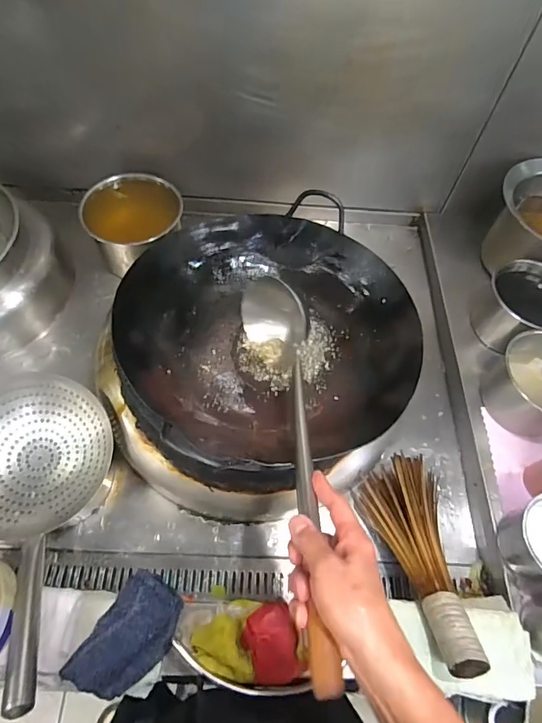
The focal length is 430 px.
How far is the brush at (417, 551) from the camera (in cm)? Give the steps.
Edge pixels: (378, 468), (489, 669)
True span across the line of sight ~ 32.6 cm
Span in pixels = sqrt((489 - 378)**2 + (669 - 468)**2) = 230 px
Depth = focal length * true span / span in pixels = 430 * 32.6 / 230 = 60.9 cm
